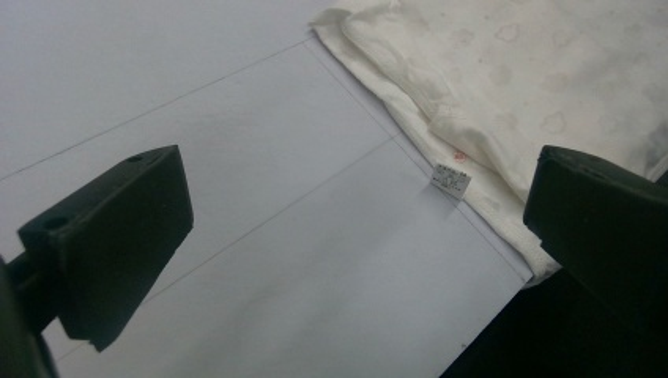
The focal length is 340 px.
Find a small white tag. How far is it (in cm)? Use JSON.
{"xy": [451, 180], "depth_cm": 18.4}
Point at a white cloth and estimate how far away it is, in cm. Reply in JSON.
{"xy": [501, 76], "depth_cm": 23.3}
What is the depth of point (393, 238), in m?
0.18
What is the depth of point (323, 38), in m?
0.23
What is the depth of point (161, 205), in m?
0.08
